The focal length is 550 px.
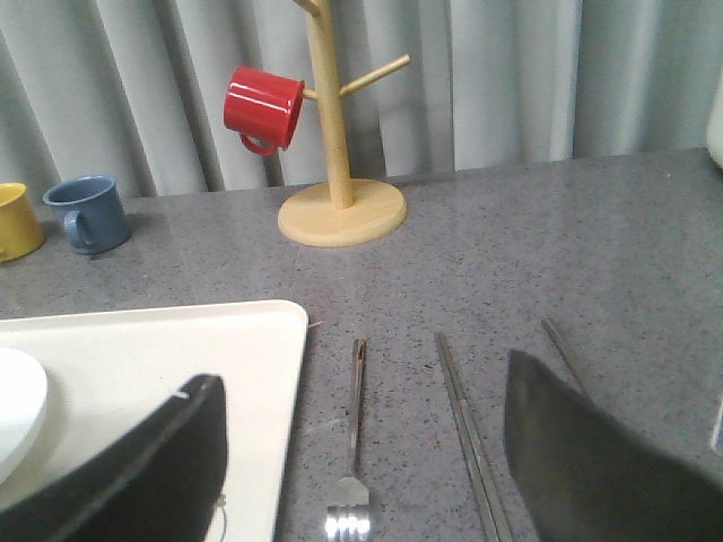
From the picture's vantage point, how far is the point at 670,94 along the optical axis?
0.681m

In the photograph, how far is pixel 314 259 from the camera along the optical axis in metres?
0.567

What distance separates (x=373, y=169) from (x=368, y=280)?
0.256 meters

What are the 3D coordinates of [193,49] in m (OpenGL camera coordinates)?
(-0.191, 0.243, -0.652)

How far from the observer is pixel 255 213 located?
670 millimetres

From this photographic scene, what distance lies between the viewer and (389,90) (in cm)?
67.2

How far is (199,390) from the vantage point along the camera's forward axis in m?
0.103

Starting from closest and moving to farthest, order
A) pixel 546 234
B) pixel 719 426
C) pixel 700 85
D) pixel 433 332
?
pixel 719 426, pixel 433 332, pixel 546 234, pixel 700 85

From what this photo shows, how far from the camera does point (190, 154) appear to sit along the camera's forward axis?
730 mm

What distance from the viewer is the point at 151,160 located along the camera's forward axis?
2.371ft

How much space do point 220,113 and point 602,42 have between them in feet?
1.510

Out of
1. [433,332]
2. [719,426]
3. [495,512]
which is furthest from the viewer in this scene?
[433,332]

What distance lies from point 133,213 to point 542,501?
0.686 metres

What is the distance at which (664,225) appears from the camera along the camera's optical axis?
0.550 meters

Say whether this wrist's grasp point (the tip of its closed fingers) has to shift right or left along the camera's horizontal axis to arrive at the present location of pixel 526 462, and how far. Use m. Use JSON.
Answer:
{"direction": "right", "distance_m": 0.029}

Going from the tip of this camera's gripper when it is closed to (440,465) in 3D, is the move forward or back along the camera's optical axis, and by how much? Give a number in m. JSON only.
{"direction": "forward", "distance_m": 0.226}

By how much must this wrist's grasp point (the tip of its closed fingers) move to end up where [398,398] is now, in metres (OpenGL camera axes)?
(0.025, -0.067, -0.277)

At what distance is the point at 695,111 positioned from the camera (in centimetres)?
68.1

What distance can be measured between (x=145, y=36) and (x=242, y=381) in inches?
17.44

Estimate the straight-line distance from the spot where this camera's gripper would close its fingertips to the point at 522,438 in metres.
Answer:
0.030

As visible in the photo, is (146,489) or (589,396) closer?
(146,489)

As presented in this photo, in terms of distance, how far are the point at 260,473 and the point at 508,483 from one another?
151 mm

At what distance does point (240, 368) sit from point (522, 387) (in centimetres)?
35.5

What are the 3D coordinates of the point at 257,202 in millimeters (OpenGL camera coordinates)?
(-126, 69, -694)

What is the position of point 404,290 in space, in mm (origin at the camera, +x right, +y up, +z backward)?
(42, -30, -503)

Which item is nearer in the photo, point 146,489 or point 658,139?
point 146,489
